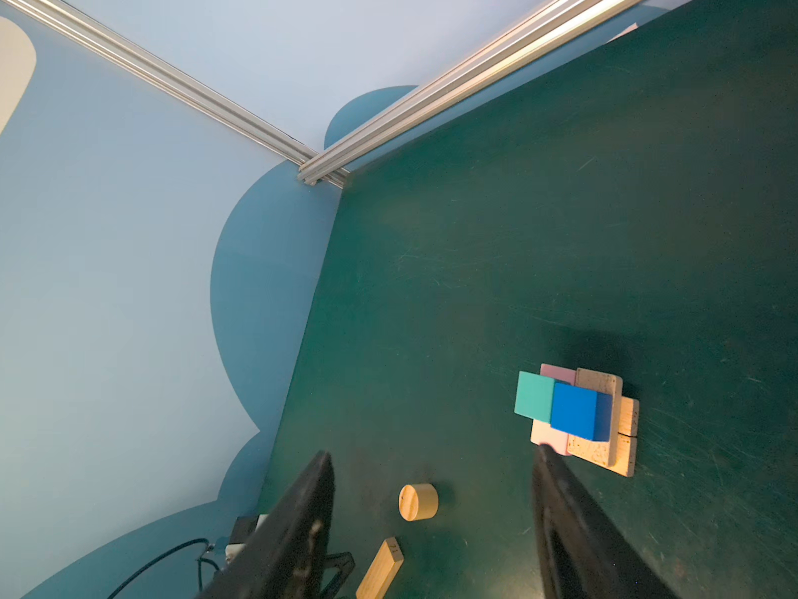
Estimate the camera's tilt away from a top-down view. 54 deg.
